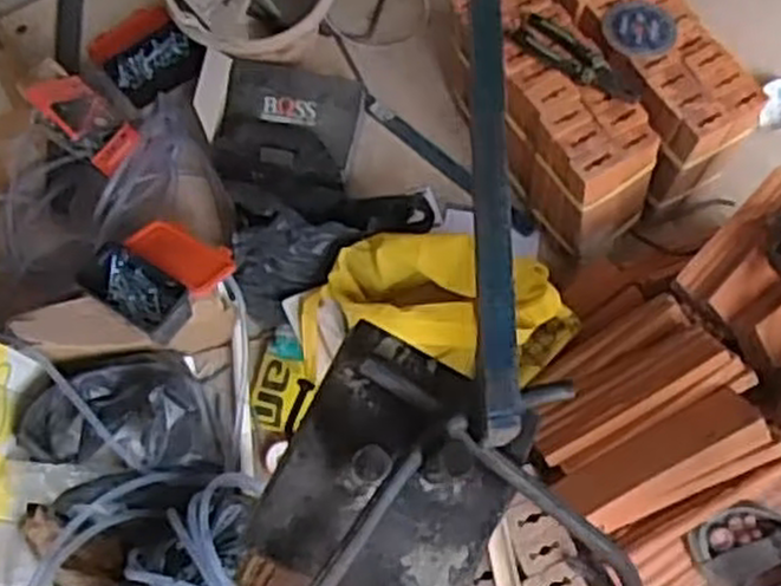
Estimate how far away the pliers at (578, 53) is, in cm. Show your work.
Opposite edges: (510, 26), (636, 102)
Physical span across the line of sight ≈ 19.6 cm
Span in pixels = √((636 - 510)² + (102 - 26)²) = 147 px
Focal length ≈ 910 px
Depth = focal length × physical span / span in pixels = 910 × 19.6 / 147 = 121.3 cm
